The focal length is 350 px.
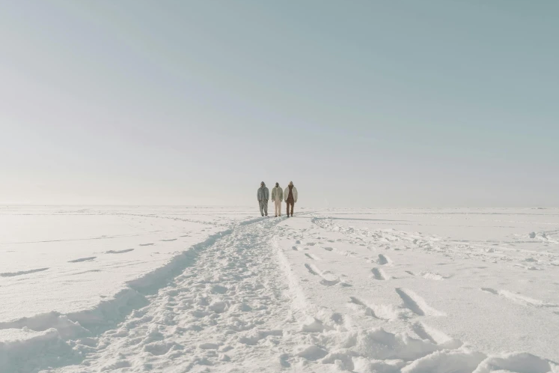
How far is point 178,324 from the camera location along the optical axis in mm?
3421

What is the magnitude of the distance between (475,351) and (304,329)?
54.5 inches

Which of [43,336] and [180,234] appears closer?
[43,336]

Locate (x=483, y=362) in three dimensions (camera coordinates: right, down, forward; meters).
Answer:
(1.41, 1.23, 2.43)

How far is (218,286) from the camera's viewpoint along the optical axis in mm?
4843

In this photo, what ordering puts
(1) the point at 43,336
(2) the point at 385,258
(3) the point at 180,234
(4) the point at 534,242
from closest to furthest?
(1) the point at 43,336 → (2) the point at 385,258 → (4) the point at 534,242 → (3) the point at 180,234

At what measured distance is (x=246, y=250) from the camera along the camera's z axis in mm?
8154

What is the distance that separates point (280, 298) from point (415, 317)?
159 cm

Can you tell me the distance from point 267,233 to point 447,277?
7.43 meters

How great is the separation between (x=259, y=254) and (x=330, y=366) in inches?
204

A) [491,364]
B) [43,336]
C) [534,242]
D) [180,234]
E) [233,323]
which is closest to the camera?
[491,364]

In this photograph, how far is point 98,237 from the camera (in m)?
9.64

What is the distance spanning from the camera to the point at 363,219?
59.6ft

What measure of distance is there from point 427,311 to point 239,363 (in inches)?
81.2

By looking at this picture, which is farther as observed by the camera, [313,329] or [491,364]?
[313,329]

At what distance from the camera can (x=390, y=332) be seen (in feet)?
9.83

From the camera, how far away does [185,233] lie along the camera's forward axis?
11.5m

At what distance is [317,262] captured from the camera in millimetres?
6422

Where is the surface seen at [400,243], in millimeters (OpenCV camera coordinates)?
(3030, 1443, 8771)

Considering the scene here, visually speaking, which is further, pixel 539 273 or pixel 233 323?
pixel 539 273

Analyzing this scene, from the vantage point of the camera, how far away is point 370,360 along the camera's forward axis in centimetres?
258

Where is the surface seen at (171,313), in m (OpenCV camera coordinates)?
(-1.15, 1.36, 3.77)

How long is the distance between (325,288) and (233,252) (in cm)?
369
